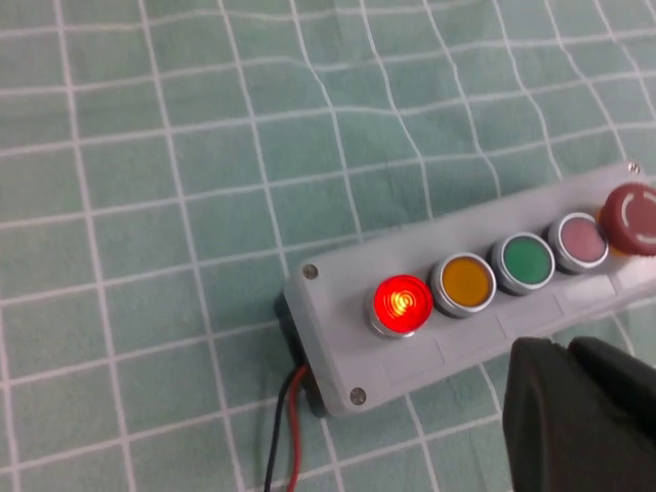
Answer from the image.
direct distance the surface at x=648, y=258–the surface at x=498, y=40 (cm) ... 19.2
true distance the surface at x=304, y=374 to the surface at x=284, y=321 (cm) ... 3.1
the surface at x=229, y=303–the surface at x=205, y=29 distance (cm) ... 17.2
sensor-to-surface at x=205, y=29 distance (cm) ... 37.8
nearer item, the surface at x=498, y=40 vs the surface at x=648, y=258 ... surface at x=648, y=258
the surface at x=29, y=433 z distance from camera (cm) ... 28.6
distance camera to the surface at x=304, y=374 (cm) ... 31.5
